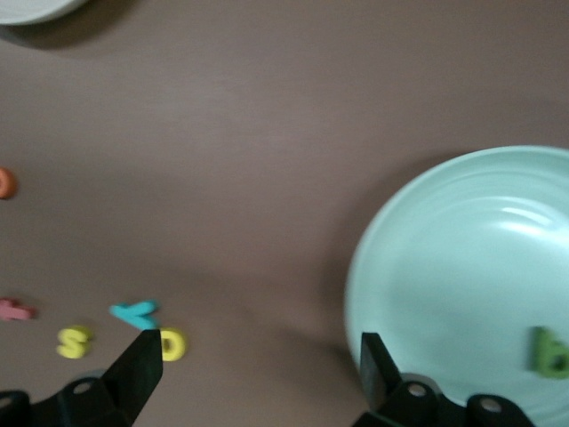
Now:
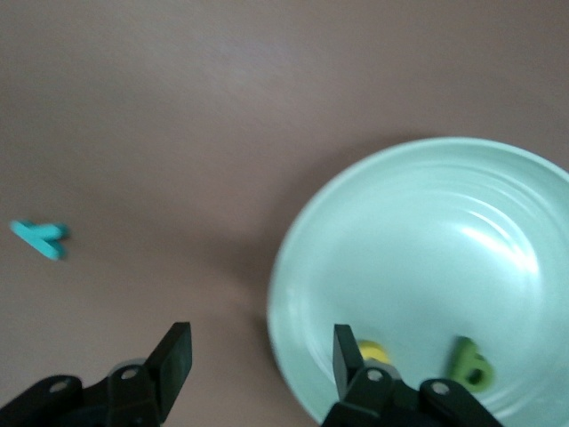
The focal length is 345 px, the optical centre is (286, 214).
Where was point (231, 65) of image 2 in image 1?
[270, 133]
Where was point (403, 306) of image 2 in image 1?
[470, 308]
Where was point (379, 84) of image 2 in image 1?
[399, 120]
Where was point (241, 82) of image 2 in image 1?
[281, 145]
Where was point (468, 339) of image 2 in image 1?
[541, 327]
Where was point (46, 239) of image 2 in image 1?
[140, 315]
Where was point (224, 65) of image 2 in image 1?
[264, 135]
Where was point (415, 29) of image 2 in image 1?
[419, 68]
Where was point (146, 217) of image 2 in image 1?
[222, 277]
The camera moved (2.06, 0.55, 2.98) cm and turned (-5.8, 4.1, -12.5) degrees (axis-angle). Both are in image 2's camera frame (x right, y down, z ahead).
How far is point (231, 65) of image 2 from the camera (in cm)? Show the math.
Same point in image 1: (270, 133)
Lens distortion: small
Without the rotation = (270, 133) rotated by (5.8, -4.1, 12.5) degrees = (267, 91)
Disparity in x = 267 − 231 = 36 px
Pixels from centre = 267 − 286 = -19 px
Depth = (focal length × move right − pixels from centre × move ahead) ÷ disparity = (345 × 2.06 − (-19) × 2.98) ÷ 36 = (710.7 − (-56.62)) ÷ 36 = 767.32 ÷ 36 = 21.3 cm
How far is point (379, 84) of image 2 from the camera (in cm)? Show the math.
Same point in image 1: (399, 120)
Lens distortion: small
Without the rotation = (399, 120) rotated by (5.8, -4.1, 12.5) degrees = (397, 109)
Disparity in y = 109 − 84 = 25 px
Pixels from centre = 109 − 214 = -105 px
Depth = (focal length × move down − pixels from centre × move ahead) ÷ disparity = (345 × 0.55 − (-105) × 2.98) ÷ 25 = (189.75 − (-312.9)) ÷ 25 = 502.65 ÷ 25 = 20.1 cm
